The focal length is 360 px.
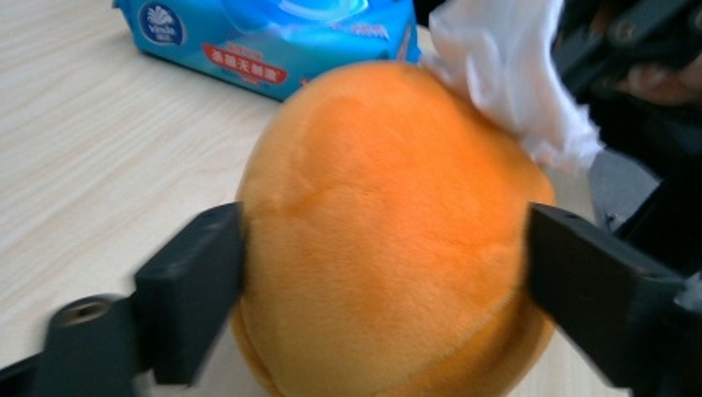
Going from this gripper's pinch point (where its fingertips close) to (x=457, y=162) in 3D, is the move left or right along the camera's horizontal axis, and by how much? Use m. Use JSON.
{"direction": "right", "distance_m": 0.017}

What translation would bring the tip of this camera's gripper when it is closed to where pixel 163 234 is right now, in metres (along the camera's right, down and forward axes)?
(-0.103, 0.010, 0.064)

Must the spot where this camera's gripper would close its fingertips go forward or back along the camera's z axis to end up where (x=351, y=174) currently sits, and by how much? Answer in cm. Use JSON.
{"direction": "back", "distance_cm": 2.9}

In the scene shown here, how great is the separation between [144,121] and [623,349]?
0.253 meters

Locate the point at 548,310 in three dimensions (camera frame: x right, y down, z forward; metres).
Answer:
(0.048, 0.027, 0.086)

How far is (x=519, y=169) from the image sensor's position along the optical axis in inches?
3.86

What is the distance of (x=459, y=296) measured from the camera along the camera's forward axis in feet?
0.307

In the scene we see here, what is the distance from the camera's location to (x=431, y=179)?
0.086 meters

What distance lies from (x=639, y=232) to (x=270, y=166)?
45.1 centimetres

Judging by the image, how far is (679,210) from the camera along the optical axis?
1.153 ft

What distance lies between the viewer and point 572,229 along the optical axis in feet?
0.258

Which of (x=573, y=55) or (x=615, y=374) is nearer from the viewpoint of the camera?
(x=615, y=374)

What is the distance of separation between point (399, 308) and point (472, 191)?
3.4 cm

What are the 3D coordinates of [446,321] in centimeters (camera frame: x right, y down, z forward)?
(2.4, 3.2, 9.2)

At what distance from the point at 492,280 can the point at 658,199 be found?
0.404 meters

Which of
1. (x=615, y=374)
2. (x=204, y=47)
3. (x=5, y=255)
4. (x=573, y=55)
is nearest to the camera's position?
(x=615, y=374)

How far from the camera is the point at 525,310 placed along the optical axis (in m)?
0.089

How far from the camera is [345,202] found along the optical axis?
0.271 ft

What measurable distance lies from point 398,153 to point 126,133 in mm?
198

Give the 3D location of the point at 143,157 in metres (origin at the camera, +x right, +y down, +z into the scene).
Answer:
(-0.120, -0.024, 0.206)

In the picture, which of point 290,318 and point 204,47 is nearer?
point 290,318

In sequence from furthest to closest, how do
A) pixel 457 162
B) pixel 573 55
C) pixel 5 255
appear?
pixel 5 255 → pixel 573 55 → pixel 457 162

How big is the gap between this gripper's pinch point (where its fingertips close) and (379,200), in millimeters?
32

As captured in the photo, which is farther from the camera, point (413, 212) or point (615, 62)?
point (615, 62)

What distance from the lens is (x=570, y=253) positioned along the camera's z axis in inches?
3.09

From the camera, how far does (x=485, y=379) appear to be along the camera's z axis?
0.084m

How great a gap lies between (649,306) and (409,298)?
4.4 centimetres
